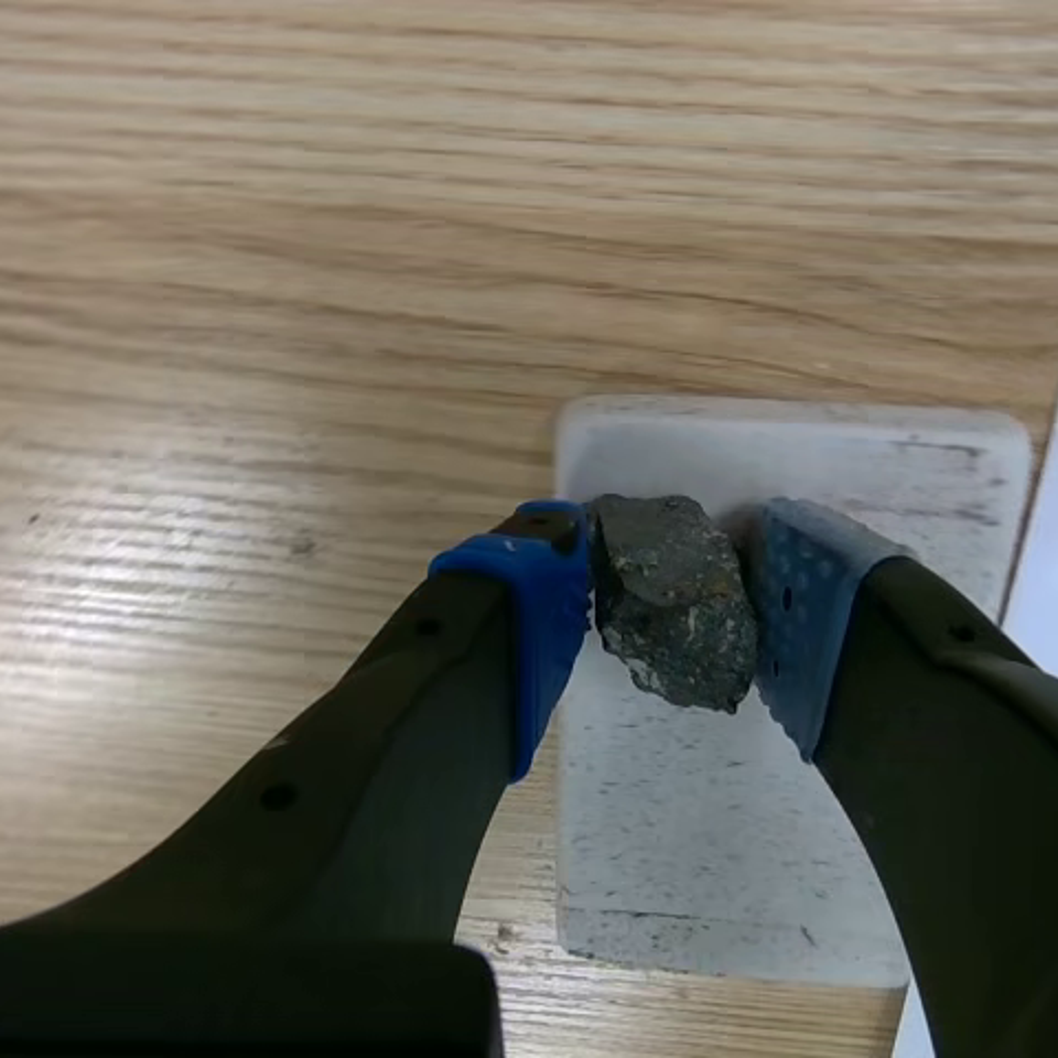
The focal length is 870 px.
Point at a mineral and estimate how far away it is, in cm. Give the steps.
Location: (671, 589)
Endpoints: (666, 496), (682, 705)
Apparent size = √((682 - 666)² + (705 - 496)²) = 210 px
Real size ≈ 3.1 cm
Depth = focal length × real size / apparent size = 870 × 3.1 / 210 = 12.8 cm
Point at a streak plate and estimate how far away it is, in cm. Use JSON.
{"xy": [763, 849], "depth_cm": 13.7}
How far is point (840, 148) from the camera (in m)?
0.11
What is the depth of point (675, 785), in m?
0.13
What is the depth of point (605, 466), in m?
0.12
